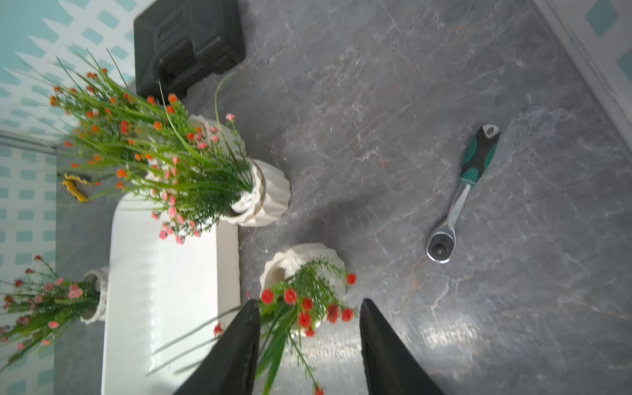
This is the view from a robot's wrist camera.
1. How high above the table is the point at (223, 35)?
5.8 cm
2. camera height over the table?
30.3 cm
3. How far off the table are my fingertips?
21.0 cm
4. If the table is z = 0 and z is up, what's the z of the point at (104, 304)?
6.9 cm
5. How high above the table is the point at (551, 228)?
0.0 cm
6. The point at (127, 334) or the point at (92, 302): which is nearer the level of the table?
the point at (127, 334)
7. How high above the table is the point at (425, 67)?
0.0 cm
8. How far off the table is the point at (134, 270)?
3.3 cm
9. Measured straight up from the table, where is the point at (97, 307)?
7.2 cm
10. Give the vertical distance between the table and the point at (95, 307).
7.3 cm
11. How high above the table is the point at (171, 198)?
15.2 cm
